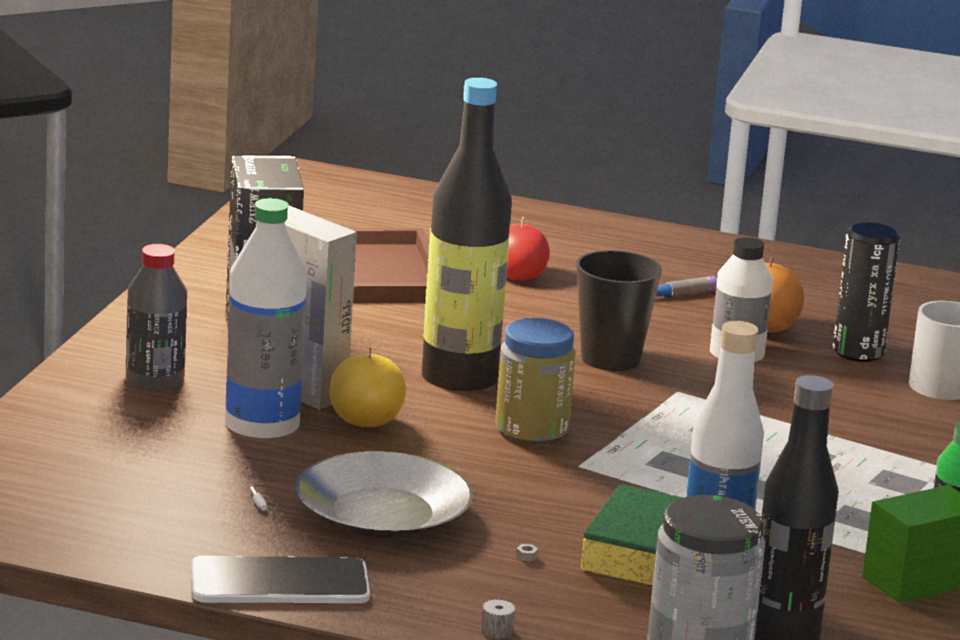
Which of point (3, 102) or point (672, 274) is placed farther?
point (3, 102)

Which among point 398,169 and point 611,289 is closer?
point 611,289

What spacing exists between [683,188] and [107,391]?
2.848m

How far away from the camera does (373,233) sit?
326.1 cm

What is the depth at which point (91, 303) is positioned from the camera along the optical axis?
16.165 ft

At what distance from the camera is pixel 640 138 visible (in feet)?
19.213

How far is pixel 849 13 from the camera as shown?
254.93 inches

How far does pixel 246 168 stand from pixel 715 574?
0.784 metres

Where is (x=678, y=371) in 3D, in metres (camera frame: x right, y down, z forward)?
(0.197, 0.051, 3.015)

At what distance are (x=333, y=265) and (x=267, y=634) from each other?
45.2 cm

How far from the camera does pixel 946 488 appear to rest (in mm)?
2638

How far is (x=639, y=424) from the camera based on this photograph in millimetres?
2892

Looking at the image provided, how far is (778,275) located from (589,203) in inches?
95.52

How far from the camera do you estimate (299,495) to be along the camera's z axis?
8.700 ft

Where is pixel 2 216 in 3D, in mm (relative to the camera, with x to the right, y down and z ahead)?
(-826, -179, 5253)

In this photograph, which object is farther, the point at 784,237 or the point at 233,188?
the point at 784,237

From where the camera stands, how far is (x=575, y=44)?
637.8cm
